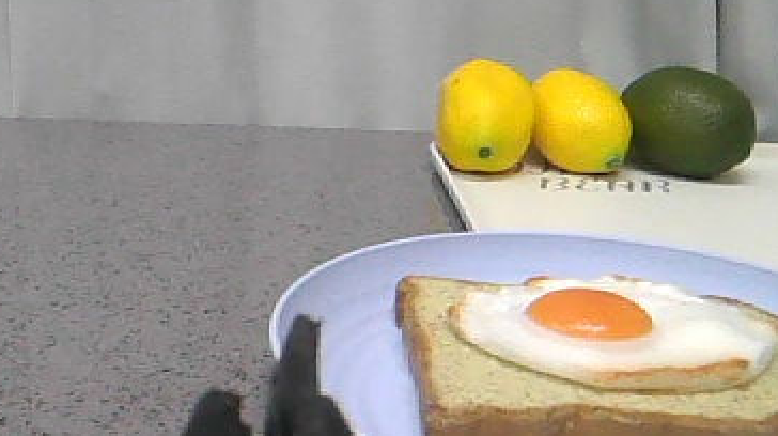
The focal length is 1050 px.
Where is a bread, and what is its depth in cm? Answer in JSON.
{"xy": [492, 411], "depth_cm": 31.3}
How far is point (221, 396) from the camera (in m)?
0.122
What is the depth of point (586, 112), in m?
0.645
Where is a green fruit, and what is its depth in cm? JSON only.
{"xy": [691, 118], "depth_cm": 63.8}
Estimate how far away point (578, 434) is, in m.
0.316
